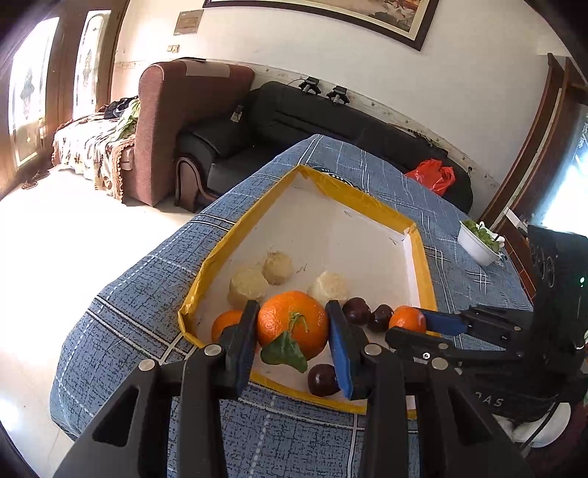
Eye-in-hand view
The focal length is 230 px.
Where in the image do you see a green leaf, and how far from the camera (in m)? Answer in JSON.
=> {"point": [284, 352], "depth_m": 0.10}
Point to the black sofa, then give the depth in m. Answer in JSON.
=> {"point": [294, 118], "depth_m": 1.36}
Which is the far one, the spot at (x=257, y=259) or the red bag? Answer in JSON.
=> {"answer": "red bag"}
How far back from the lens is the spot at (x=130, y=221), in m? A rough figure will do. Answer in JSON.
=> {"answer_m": 1.12}
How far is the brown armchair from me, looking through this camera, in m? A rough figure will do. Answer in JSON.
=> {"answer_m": 0.96}
